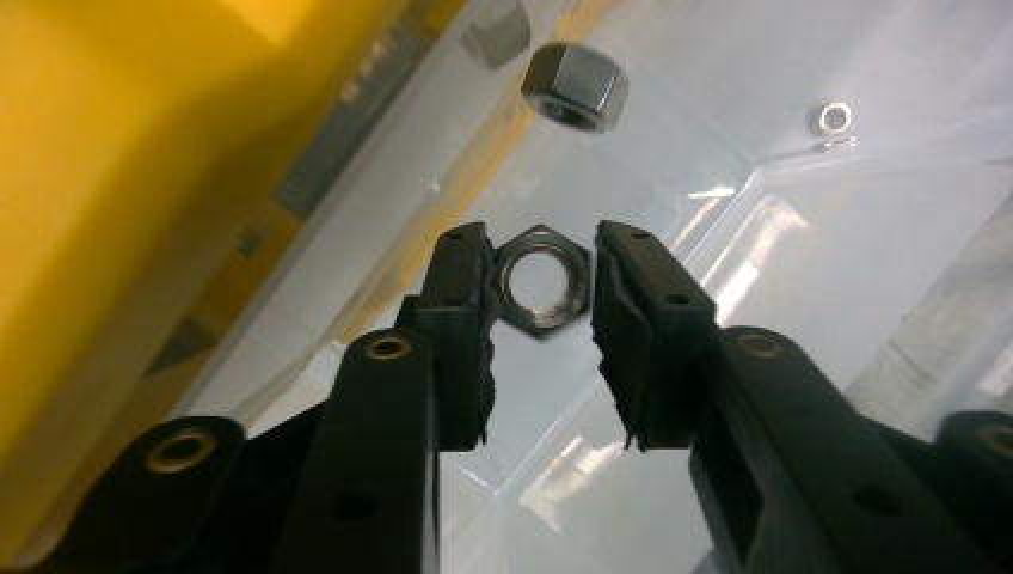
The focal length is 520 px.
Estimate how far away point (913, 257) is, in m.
0.37
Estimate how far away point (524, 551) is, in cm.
37.7
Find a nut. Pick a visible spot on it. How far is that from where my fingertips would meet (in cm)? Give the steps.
Where the fingertips would meet: at (552, 296), depth: about 11.2 cm
Nut: at (574, 89), depth: about 11.2 cm
Ahead = object depth - fingertip depth = 11.2 - 11.2 = 0.0 cm
Right of the fingertips: about 0.5 cm
Down from the fingertips: about -4.5 cm
Distance = sqrt(ahead^2 + right^2 + down^2) = sqrt(0.0^2 + 0.5^2 + (-4.5)^2) = 4.5 cm
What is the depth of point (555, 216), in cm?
35.3
